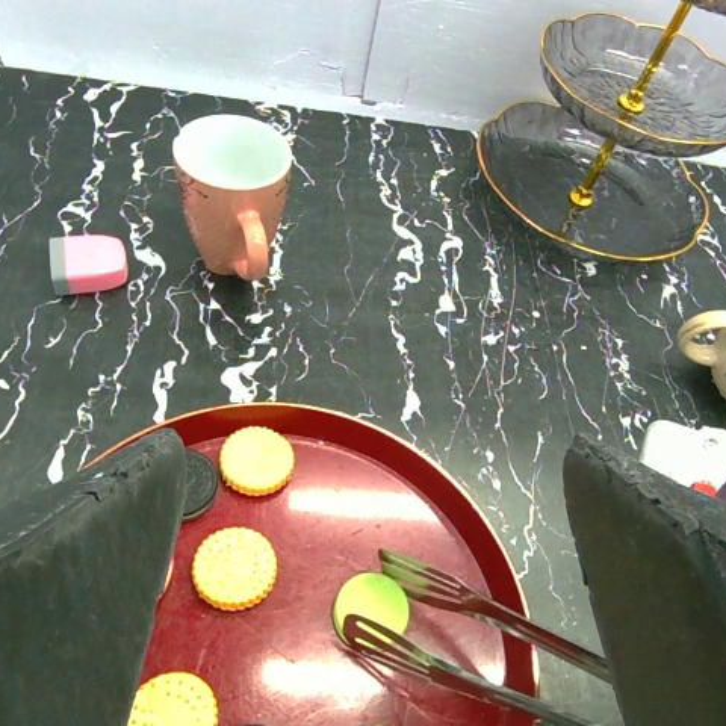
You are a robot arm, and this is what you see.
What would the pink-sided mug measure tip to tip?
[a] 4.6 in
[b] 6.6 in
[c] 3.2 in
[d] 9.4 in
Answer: [a] 4.6 in
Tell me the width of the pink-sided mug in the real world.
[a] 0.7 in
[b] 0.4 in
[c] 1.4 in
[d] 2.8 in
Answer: [d] 2.8 in
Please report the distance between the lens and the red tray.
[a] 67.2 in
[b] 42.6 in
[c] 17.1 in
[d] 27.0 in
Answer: [c] 17.1 in
